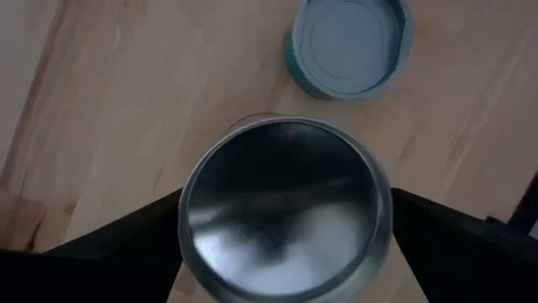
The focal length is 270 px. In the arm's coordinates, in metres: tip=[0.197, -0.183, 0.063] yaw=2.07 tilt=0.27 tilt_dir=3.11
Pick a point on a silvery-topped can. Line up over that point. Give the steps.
Silvery-topped can: at (286, 211)
Where the gripper would land: (295, 202)
Error right in the picture ≈ -0.006 m
Error up in the picture ≈ 0.001 m
Picture right, in the arm's axes = (cos(yaw), sin(yaw)) = (cos(2.07), sin(2.07)) = (-0.479, 0.878)
Picture up, in the arm's axes = (-sin(yaw), cos(yaw)) = (-0.878, -0.479)
Move = error right × picture right + error up × picture up = -0.006 × (-0.479, 0.878) + 0.001 × (-0.878, -0.479) = (0.002, -0.006) m
Goal = tip + move = (0.197, -0.183) + (0.002, -0.006) = (0.199, -0.189) m
Distance to move = √(0.002² + (-0.006)²) = 0.006 m
Lined up before the move (within 0.02 m)? 0.006 < 0.02, so yes
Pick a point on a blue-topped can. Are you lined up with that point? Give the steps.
Blue-topped can: at (351, 46)
Where the gripper would land: (295, 202)
Error right in the picture ≈ 0.040 m
Error up in the picture ≈ 0.073 m
Picture right, in the arm's axes = (cos(yaw), sin(yaw)) = (cos(2.07), sin(2.07)) = (-0.479, 0.878)
Picture up, in the arm's axes = (-sin(yaw), cos(yaw)) = (-0.878, -0.479)
Move = error right × picture right + error up × picture up = 0.040 × (-0.479, 0.878) + 0.073 × (-0.878, -0.479) = (-0.083, 0.000) m
Goal = tip + move = (0.197, -0.183) + (-0.083, 0.000) = (0.114, -0.183) m
Distance to move = √((-0.083)² + 0.000²) = 0.083 m
Lined up (within 0.02 m)? 0.083 ≥ 0.02, so no
